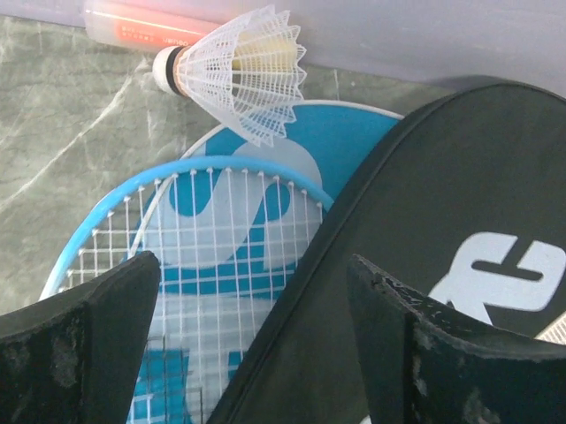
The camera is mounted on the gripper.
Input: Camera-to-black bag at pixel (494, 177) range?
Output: 0.224m
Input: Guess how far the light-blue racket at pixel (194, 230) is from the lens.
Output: 0.198m
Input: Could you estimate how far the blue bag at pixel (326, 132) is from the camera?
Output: 0.218m
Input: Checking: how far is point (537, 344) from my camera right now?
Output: 0.068m
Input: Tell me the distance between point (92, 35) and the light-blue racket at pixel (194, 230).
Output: 0.123m
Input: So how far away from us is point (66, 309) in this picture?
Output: 0.085m
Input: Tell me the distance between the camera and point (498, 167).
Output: 0.224m
